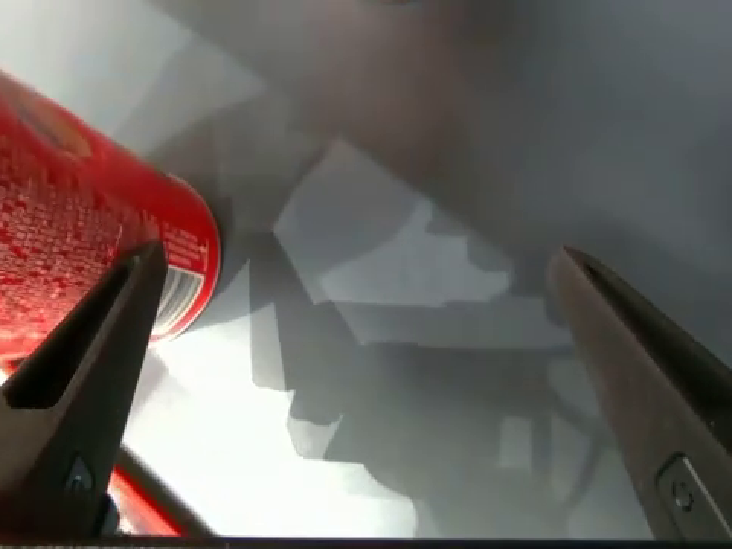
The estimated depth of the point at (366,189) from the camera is 8.1 in.
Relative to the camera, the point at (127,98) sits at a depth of 8.5 in.
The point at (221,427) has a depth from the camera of 7.6 in.
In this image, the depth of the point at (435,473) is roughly 7.3 in.
